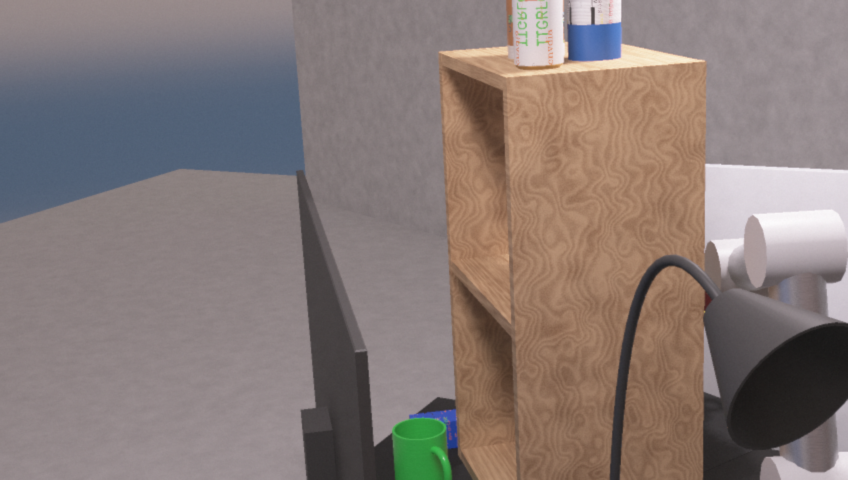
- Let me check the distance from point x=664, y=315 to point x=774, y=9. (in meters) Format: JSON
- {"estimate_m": 2.81}
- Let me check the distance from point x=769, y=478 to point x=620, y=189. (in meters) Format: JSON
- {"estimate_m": 0.34}
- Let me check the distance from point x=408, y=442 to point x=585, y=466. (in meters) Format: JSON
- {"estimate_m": 0.25}
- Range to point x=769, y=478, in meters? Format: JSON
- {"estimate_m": 1.22}
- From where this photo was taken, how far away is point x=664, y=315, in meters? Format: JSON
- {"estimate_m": 1.29}
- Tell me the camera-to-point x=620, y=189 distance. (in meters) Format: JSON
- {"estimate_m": 1.24}
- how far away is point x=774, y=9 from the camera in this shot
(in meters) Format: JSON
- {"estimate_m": 3.82}
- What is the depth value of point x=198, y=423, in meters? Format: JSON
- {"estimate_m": 3.54}
